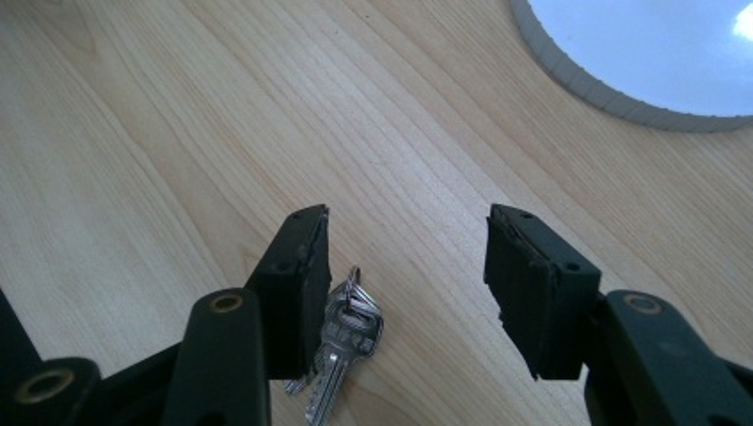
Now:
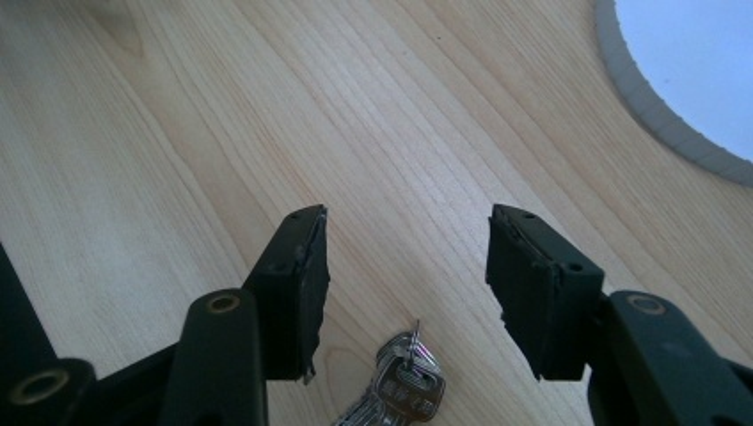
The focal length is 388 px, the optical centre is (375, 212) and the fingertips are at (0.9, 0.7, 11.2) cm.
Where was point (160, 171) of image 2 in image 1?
[119, 159]
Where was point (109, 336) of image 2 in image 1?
[93, 335]
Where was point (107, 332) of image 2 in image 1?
[91, 331]
